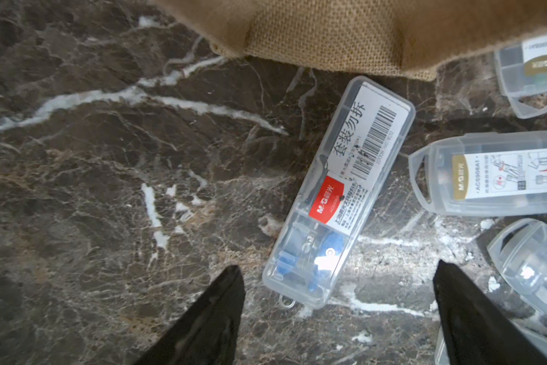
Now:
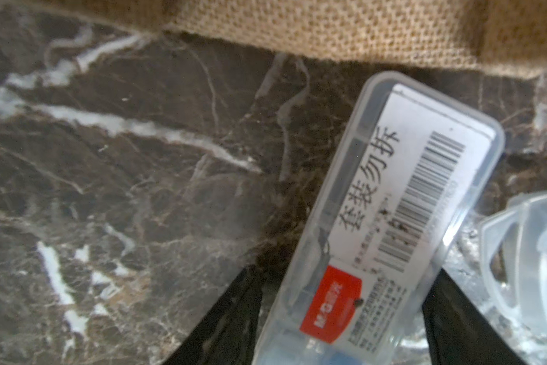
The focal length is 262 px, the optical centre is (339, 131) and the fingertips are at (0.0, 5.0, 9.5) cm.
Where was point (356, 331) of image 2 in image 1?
[339, 215]
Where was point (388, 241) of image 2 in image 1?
[358, 162]
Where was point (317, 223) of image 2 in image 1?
[321, 152]
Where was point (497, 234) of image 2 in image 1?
[418, 161]
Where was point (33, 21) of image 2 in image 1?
[159, 49]
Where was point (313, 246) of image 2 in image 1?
[318, 165]
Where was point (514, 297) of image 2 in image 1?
[428, 195]
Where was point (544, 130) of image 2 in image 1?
[441, 109]
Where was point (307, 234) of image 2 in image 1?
[316, 160]
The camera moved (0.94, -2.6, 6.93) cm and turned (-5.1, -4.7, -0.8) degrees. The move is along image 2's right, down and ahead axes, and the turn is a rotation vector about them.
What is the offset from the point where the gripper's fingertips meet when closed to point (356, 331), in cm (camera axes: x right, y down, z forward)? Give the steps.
Same point in image 1: (339, 215)
Lens distortion: small
With the camera's turn undone = (339, 215) rotated by (5.1, 4.7, 0.8) degrees = (359, 190)
Shift in y = 190 - 331 = -141 px
Pixels from centre = 190 - 131 = 59 px
Depth = (focal length * move down - pixels from centre * move ahead) / shift = (262 * (-2.6) - 59 * 6.93) / (-141) = (-681.2 - 408.87) / (-141) = -1090.07 / (-141) = 7.7 cm
Right of the camera: about 0.5 cm
Down from the camera: about 5.5 cm
Offset = (right, down, depth) - fingertips = (0.5, 5.5, 7.7) - (0.0, 5.0, 9.5) = (0.5, 0.5, -1.8) cm
If I closed now, would that point be between the fingertips? yes
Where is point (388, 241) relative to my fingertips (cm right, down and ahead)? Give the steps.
Same point in image 1: (358, 162)
Lens distortion: small
With the camera's turn undone = (358, 162) rotated by (5.1, 4.7, 0.8) degrees = (379, 139)
Shift in y = 139 - 241 = -102 px
Pixels from centre = 139 - 131 = 8 px
Depth = (focal length * move down - pixels from centre * move ahead) / shift = (262 * (-2.6) - 8 * 6.93) / (-102) = (-681.2 - 55.44) / (-102) = -736.64 / (-102) = 7.2 cm
Right of the camera: about 1.3 cm
Down from the camera: about 2.8 cm
Offset = (right, down, depth) - fingertips = (1.3, 2.8, 7.2) - (0.0, 5.0, 9.5) = (1.3, -2.2, -2.3) cm
If I closed now, would that point be between the fingertips? no
